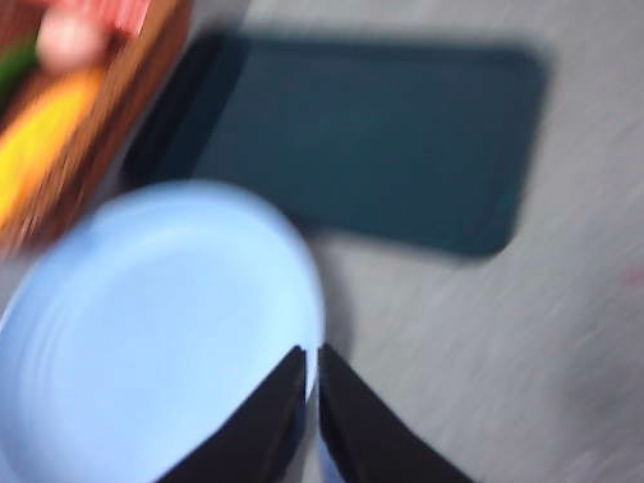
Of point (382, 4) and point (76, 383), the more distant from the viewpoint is point (382, 4).
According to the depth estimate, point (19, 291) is 35.0 centimeters from the camera.
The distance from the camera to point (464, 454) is 27.6 centimeters.
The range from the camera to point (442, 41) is 40.0 centimeters.
